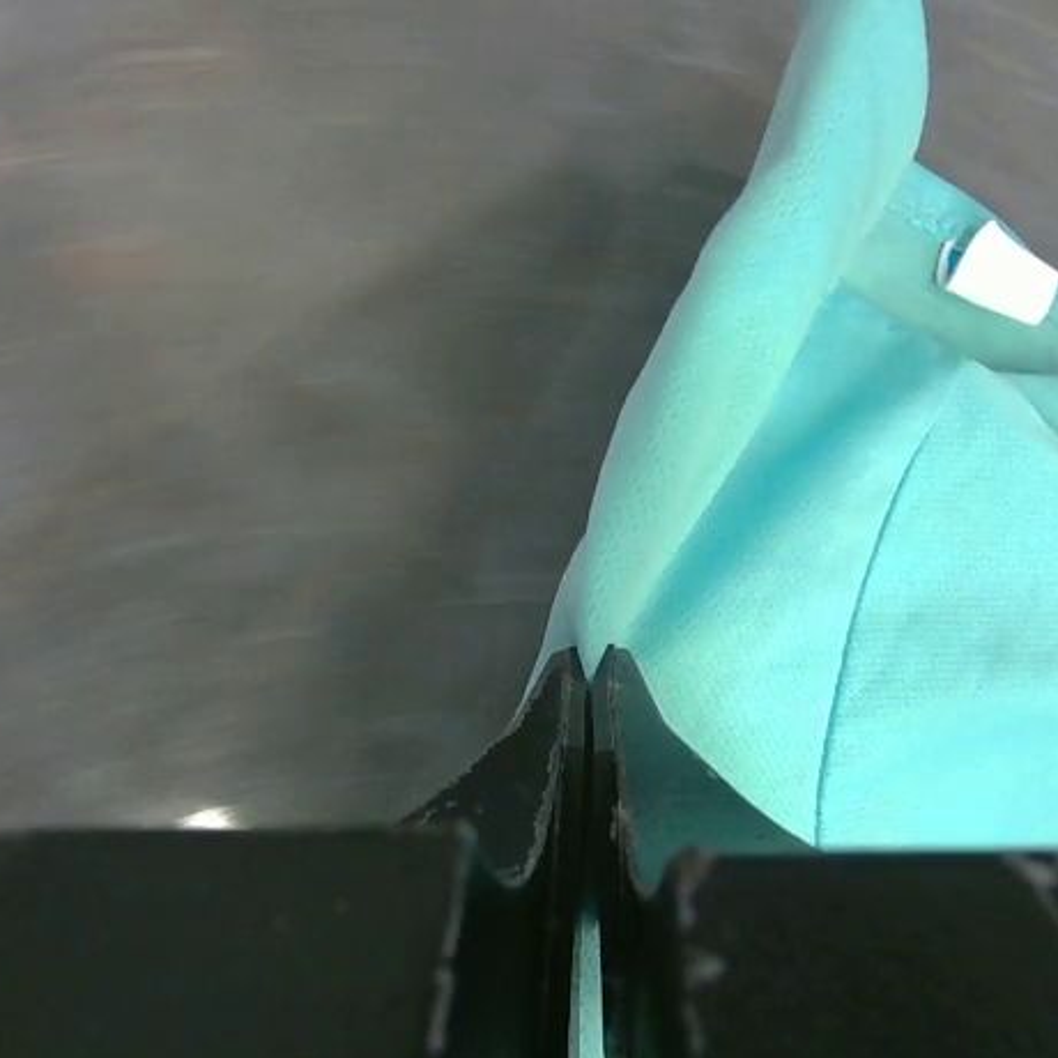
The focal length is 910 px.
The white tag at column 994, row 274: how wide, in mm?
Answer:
about 17 mm
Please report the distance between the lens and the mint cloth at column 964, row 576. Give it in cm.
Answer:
about 19.8 cm
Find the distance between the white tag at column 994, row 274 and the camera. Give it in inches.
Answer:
about 8.3 in
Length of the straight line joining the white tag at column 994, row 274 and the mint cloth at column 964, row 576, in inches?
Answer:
about 2.9 in
